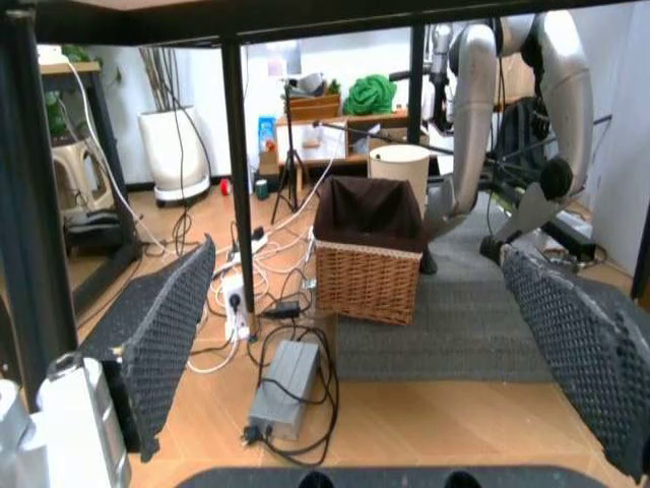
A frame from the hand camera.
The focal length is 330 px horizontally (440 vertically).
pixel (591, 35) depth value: 1.7 metres
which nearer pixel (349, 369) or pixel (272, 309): pixel (349, 369)
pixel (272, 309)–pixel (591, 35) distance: 1.9 metres
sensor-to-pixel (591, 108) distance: 0.9 metres
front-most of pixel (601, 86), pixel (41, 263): pixel (41, 263)
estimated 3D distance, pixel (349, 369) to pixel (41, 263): 0.8 metres
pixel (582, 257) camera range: 1.2 metres
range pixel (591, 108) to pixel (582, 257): 0.5 metres
